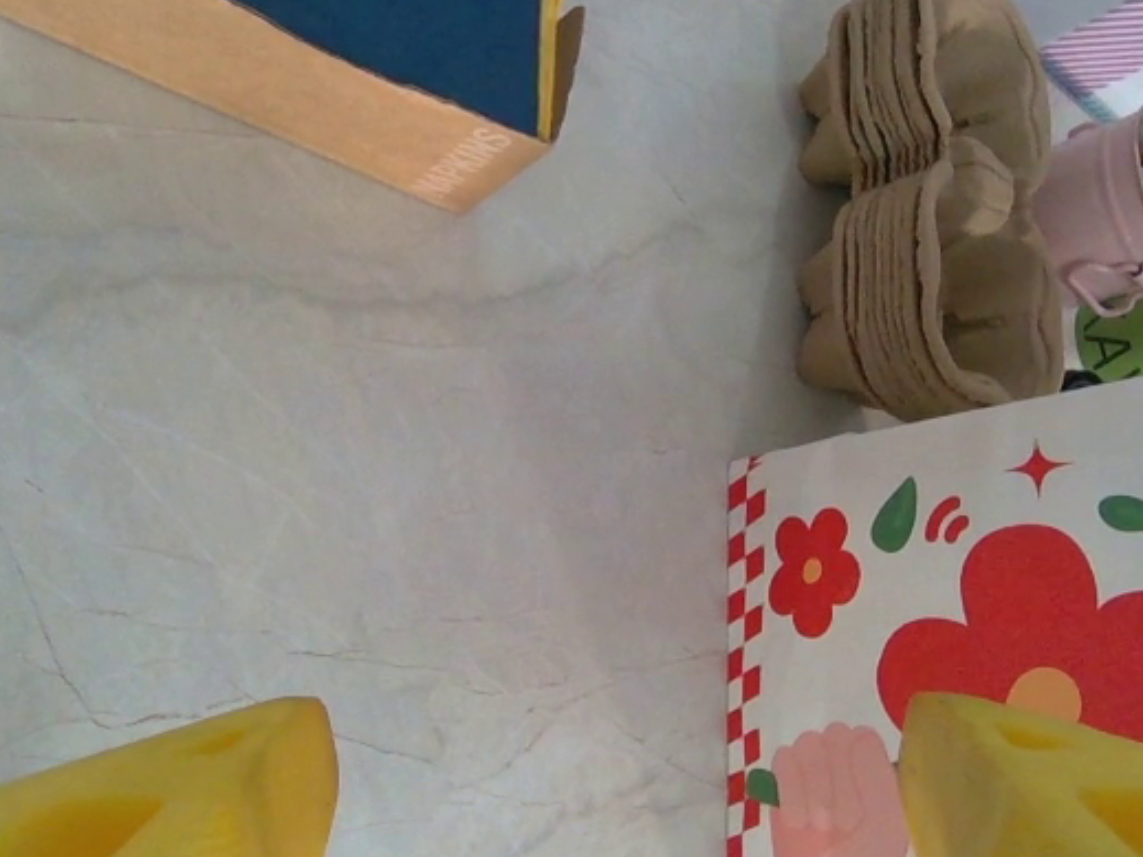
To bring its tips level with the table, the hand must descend 0.176 metres.
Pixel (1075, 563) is 0.140 metres above the table.
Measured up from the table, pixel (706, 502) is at 0.000 metres.
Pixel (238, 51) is 0.038 metres above the table.
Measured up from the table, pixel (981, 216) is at 0.080 metres.
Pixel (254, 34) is 0.049 metres above the table.
